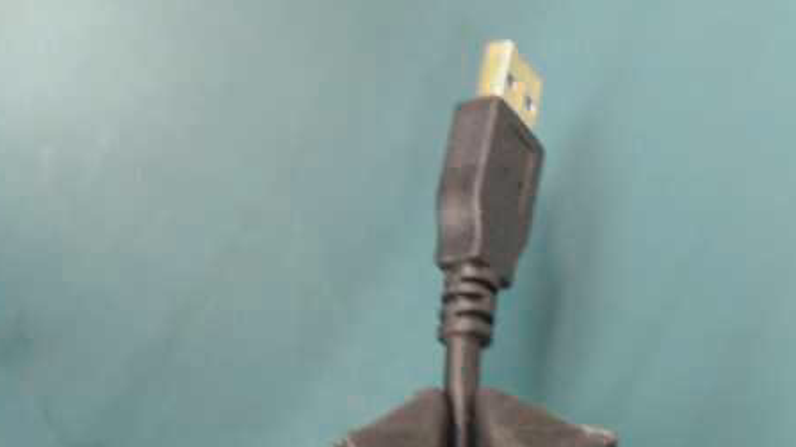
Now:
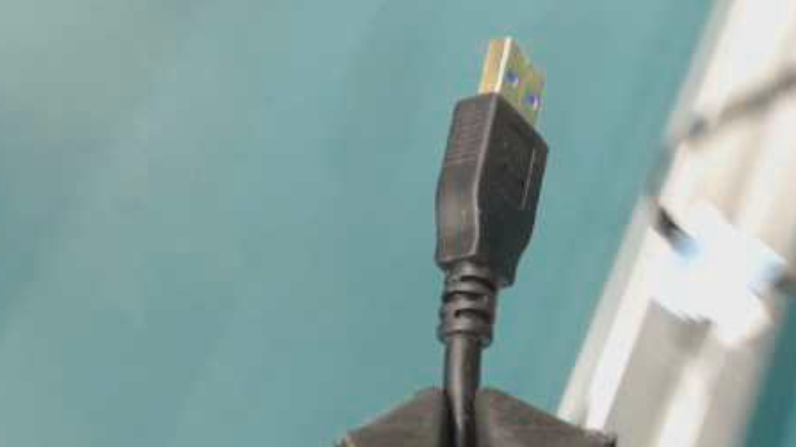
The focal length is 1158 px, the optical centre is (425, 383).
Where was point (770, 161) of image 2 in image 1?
out of view
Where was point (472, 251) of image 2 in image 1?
moved
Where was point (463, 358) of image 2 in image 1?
moved
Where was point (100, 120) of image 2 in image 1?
[262, 379]
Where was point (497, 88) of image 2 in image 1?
moved
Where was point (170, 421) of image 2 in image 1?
out of view
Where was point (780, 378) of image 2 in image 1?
out of view
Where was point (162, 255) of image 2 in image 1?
out of view
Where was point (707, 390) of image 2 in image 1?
out of view
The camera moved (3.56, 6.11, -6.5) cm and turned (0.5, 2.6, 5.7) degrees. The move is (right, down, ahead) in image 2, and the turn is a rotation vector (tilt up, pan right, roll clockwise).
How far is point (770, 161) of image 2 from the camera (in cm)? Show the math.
In image 1: out of view, so can't triangulate
Depth by eye ≈ 25.3 cm
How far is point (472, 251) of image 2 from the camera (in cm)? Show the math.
In image 1: it moved, so can't triangulate
Depth by eye ≈ 15.9 cm
